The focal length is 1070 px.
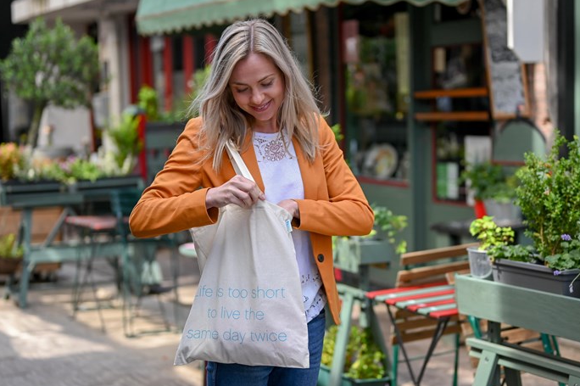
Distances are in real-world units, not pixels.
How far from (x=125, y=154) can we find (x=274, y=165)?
7839mm

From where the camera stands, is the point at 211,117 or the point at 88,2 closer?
the point at 211,117

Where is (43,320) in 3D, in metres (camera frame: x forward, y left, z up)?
(9.59, 2.21, -1.14)

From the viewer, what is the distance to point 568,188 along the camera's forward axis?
13.4ft

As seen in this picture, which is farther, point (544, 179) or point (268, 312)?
point (544, 179)

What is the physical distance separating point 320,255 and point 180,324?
19.0 feet

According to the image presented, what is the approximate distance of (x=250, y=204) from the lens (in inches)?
128

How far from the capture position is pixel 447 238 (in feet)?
30.1

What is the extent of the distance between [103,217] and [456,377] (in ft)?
17.1

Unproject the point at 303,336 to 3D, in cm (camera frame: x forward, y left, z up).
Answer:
(332, -4, -45)

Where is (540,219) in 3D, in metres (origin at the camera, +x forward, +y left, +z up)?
(4.19, -0.99, -0.10)

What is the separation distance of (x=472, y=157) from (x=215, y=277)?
19.5 ft

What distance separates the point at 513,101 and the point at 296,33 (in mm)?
4077

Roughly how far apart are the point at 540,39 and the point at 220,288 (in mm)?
4938

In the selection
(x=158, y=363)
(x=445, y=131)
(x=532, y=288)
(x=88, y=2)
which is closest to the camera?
(x=532, y=288)

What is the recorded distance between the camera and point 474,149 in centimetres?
899

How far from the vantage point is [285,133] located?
139 inches

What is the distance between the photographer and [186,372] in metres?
7.56

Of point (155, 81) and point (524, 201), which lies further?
point (155, 81)

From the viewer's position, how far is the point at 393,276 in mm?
9739

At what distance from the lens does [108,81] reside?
51.7ft

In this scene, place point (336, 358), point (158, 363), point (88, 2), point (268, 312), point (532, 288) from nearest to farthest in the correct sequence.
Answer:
point (268, 312) < point (532, 288) < point (336, 358) < point (158, 363) < point (88, 2)

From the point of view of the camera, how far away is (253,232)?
3.30 meters
